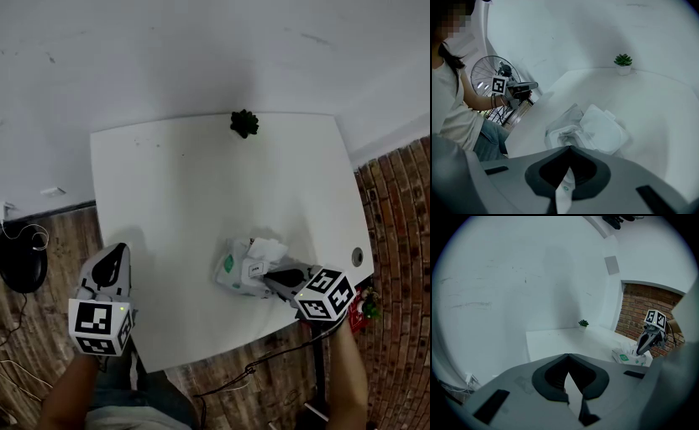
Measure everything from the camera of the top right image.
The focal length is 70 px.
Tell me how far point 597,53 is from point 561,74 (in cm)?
33.1

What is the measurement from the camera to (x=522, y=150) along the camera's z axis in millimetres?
194

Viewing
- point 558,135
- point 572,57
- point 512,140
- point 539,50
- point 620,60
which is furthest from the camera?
point 539,50

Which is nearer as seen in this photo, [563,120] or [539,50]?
[563,120]

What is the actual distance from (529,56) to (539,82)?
33.5 cm

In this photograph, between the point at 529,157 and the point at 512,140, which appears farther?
the point at 512,140

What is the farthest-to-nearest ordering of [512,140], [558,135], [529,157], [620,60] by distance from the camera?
[512,140] > [620,60] > [558,135] > [529,157]

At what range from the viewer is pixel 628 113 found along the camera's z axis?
13.9 cm

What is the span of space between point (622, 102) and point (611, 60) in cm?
25.9

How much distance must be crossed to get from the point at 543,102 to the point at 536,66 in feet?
1.855

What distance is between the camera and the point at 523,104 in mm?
2130

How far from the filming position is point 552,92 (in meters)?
0.367

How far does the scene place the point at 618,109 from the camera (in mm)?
158

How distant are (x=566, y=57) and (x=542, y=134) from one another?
0.475 metres

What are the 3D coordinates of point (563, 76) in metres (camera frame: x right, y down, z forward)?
(-0.011, -0.202, 0.451)

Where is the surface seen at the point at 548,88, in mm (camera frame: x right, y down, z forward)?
(-224, -238, 872)

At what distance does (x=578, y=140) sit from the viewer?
119 mm

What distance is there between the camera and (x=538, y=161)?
0.059 metres

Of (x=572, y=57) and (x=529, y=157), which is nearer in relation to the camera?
(x=529, y=157)

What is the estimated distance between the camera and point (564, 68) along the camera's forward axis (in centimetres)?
50.4

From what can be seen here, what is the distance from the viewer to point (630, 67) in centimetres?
19.7

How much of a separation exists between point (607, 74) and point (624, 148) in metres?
0.307

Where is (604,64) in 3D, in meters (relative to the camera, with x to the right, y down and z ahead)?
(0.208, -0.232, 0.318)
